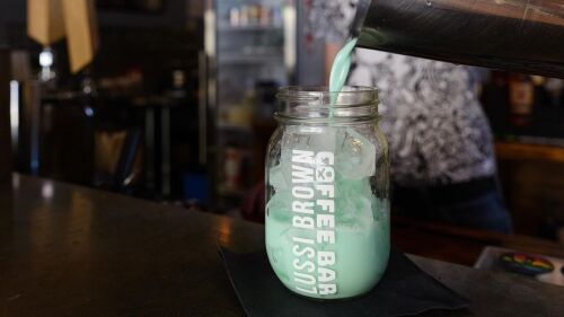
object length the jar rim at (326,104): 7 cm.
measured depth of the jar rim at (326,104): 63 cm.
